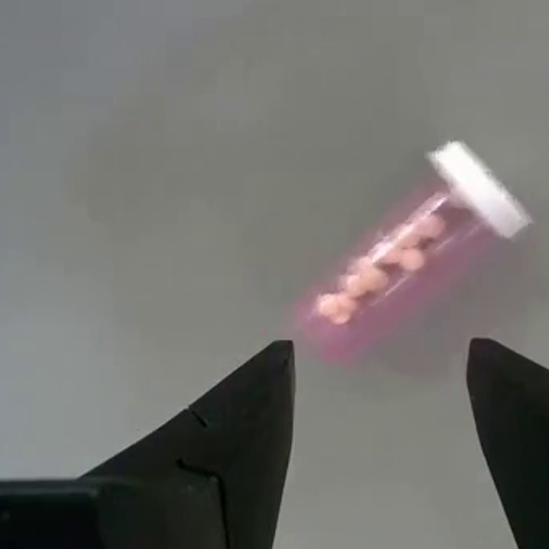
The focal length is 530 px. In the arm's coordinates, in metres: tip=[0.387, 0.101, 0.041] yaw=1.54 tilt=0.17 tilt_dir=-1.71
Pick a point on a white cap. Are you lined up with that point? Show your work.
White cap: at (470, 178)
Where the gripper would land: (409, 282)
Offset right in the image ≈ 0.015 m
Offset up in the image ≈ 0.031 m
Image right, in the arm's axes = (cos(yaw), sin(yaw)) = (cos(1.54), sin(1.54)) = (0.031, 1.000)
Image up, in the arm's axes = (-sin(yaw), cos(yaw)) = (-1.000, 0.031)
Move = offset right · image right + offset up · image up = 0.015 · (0.031, 1.000) + 0.031 · (-1.000, 0.031) = (-0.031, 0.016) m
Target = tip + move = (0.387, 0.101) + (-0.031, 0.016) = (0.356, 0.117) m
Distance to move = √((-0.031)² + 0.016²) = 0.035 m
Lined up (within 0.02 m)? 0.035 ≥ 0.02, so no
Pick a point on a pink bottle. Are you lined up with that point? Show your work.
Pink bottle: at (460, 214)
Where the gripper would land: (409, 282)
Offset right in the image ≈ 0.013 m
Offset up in the image ≈ 0.021 m
Image right, in the arm's axes = (cos(yaw), sin(yaw)) = (cos(1.54), sin(1.54)) = (0.031, 1.000)
Image up, in the arm's axes = (-sin(yaw), cos(yaw)) = (-1.000, 0.031)
Move = offset right · image right + offset up · image up = 0.013 · (0.031, 1.000) + 0.021 · (-1.000, 0.031) = (-0.021, 0.014) m
Target = tip + move = (0.387, 0.101) + (-0.021, 0.014) = (0.366, 0.115) m
Distance to move = √((-0.021)² + 0.014²) = 0.025 m
Lined up (within 0.02 m)? 0.025 ≥ 0.02, so no
